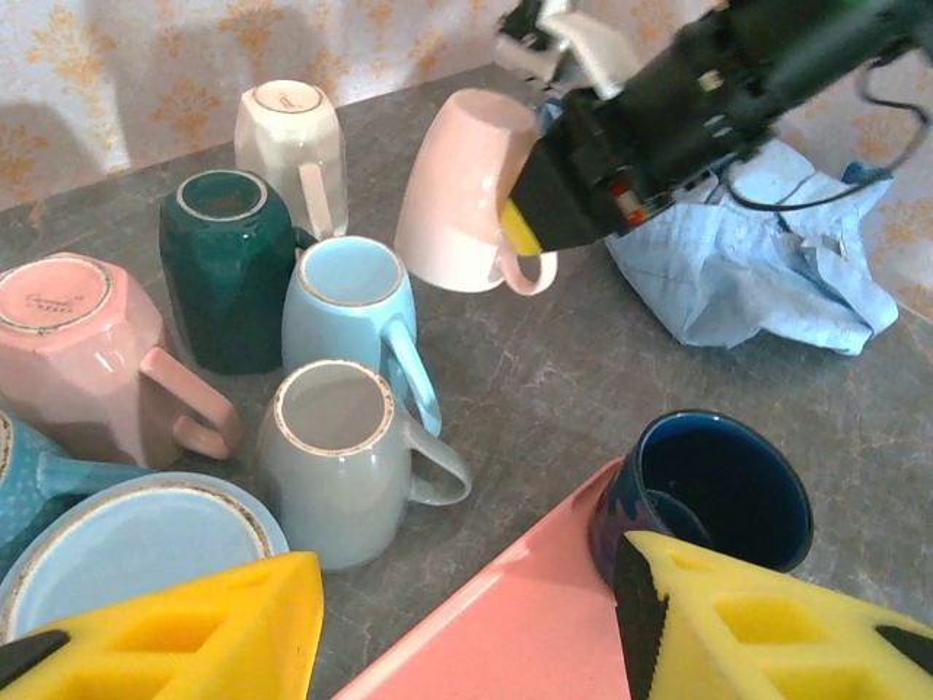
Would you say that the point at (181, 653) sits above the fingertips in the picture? no
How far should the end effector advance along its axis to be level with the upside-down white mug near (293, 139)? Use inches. 13.2 in
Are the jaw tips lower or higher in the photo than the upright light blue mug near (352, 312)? lower
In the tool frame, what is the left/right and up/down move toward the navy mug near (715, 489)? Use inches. right: 5.6 in, down: 5.5 in
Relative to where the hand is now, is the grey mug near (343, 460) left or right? left
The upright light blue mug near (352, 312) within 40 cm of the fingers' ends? yes
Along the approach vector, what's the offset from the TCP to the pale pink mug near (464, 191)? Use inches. 10.2 in
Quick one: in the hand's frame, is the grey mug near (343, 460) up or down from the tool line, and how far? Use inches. down: 2.8 in
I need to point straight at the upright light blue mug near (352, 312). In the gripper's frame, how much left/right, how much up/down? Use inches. left: 2.3 in, down: 1.4 in
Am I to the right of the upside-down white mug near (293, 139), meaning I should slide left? yes
